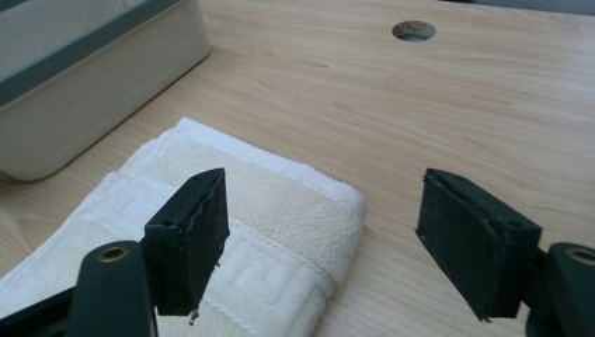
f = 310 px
From the camera, how far is pixel (278,122)? Report lengths in inches. No need to be exact. Say it as you would aloud.
eleven inches

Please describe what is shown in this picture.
A dark two-fingered gripper is positioned above a light wood-grain table on which a whitish towel lies near a pale container with a grey rim.

how far away is pixel (528,34) from the camera in this shot
Report lengths in inches. No need to be exact. Say it as you would aloud.
thirteen inches

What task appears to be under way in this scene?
Handling a towel

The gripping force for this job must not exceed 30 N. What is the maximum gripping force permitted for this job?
The maximum permitted gripping force is 30 N.

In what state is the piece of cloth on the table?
Folded

